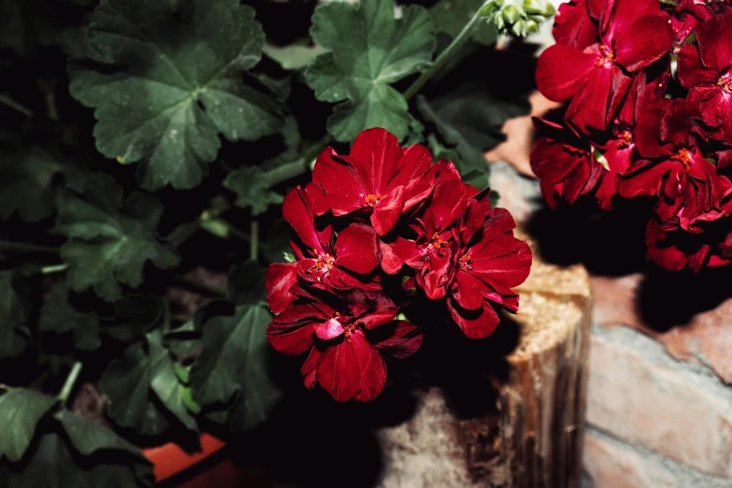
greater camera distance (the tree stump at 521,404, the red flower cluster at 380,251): The tree stump.
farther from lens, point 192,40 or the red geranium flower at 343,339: Point 192,40.
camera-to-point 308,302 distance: 11.6 in.
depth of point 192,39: 15.1 in.
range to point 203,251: 19.1 in.
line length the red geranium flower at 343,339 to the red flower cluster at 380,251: 1.3 in.
